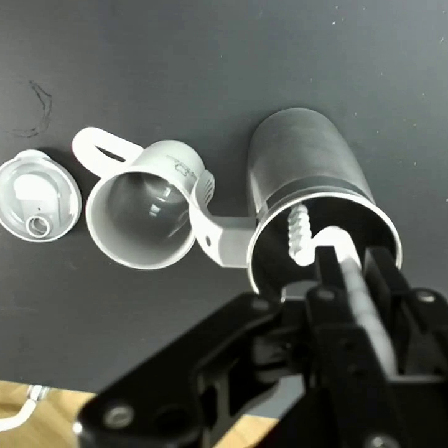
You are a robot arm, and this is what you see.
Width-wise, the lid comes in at 8.8 cm.
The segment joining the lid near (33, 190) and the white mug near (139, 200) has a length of 12.7 cm.
